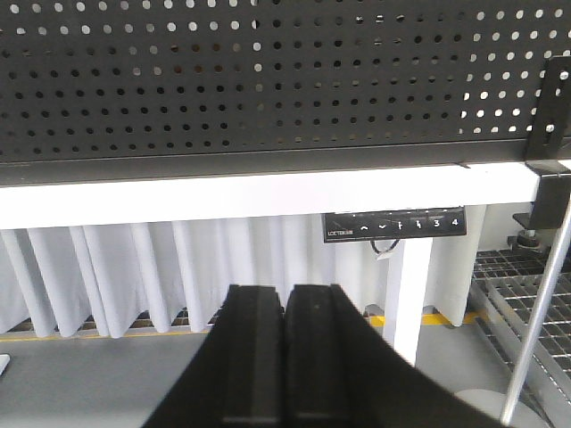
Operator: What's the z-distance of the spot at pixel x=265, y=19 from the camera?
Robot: Depth: 34.5 cm.
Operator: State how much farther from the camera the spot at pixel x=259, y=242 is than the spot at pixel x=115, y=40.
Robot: The spot at pixel x=259, y=242 sits 94.8 cm further back.
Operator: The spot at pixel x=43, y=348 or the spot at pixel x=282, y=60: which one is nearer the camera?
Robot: The spot at pixel x=282, y=60 is nearer.
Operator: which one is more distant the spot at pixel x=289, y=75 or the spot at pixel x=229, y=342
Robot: The spot at pixel x=289, y=75, by depth.
